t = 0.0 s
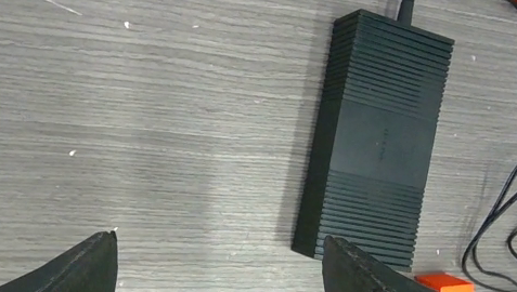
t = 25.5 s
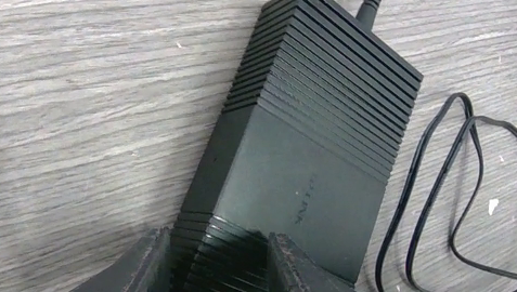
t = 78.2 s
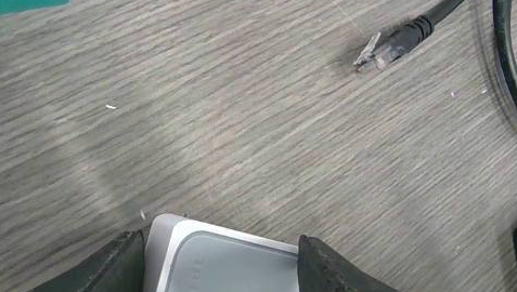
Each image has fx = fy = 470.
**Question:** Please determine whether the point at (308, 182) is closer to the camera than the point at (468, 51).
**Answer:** yes

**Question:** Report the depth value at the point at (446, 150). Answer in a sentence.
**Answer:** The estimated depth of the point at (446, 150) from the camera is 21.7 cm.

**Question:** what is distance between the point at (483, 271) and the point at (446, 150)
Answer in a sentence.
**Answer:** Between the point at (483, 271) and the point at (446, 150), the distance is 6.4 cm.

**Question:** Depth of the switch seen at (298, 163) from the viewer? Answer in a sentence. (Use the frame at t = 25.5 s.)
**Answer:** The camera depth at the switch seen at (298, 163) is 15.7 cm.

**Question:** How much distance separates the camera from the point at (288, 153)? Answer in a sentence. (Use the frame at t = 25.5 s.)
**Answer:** In camera coordinates, the point at (288, 153) has a depth of 15.6 cm.

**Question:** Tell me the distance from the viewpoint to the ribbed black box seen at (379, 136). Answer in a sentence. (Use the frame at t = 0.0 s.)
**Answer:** The distance from the camera to the ribbed black box seen at (379, 136) is 26.8 cm.

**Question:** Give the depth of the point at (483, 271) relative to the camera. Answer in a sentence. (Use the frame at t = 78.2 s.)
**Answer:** Measured from the camera, the point at (483, 271) is 22.8 cm away.

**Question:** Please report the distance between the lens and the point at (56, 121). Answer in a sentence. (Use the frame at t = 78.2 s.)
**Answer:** The point at (56, 121) has a depth from the camera of 13.7 cm.

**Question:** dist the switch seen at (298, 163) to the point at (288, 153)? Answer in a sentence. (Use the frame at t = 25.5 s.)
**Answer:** As the crow flies, the switch seen at (298, 163) to the point at (288, 153) is 0.5 cm.

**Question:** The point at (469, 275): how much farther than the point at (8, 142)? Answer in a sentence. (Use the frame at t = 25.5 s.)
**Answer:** The depth offset of the point at (469, 275) relative to the point at (8, 142) is 11.1 cm.

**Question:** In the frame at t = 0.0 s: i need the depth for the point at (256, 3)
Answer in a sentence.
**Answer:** The distance between the camera and the point at (256, 3) comes out to 27.1 cm.

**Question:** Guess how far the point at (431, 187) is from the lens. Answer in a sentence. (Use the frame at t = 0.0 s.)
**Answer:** Relative to the camera, the point at (431, 187) sits at a depth of 31.1 cm.

